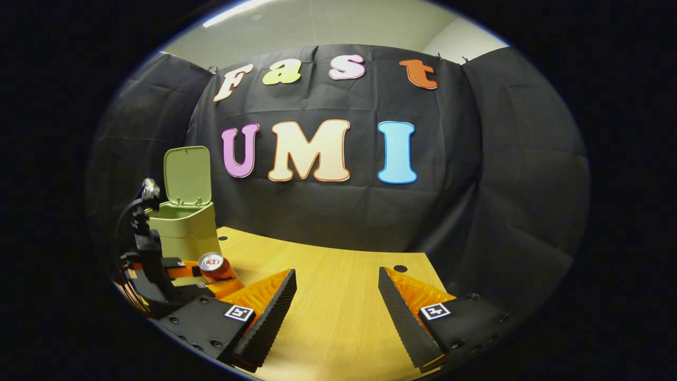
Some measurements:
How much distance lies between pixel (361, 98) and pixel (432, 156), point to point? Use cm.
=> Approximately 41.8 cm.
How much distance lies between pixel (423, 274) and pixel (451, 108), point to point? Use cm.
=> Approximately 84.3 cm.
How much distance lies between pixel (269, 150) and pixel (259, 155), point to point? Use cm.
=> Approximately 6.1 cm.
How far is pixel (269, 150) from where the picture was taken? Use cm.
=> 70.3 cm or so.
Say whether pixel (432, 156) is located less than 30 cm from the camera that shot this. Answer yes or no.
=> no
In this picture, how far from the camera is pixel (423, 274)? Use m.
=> Pixel (423, 274) sits about 0.504 m away.
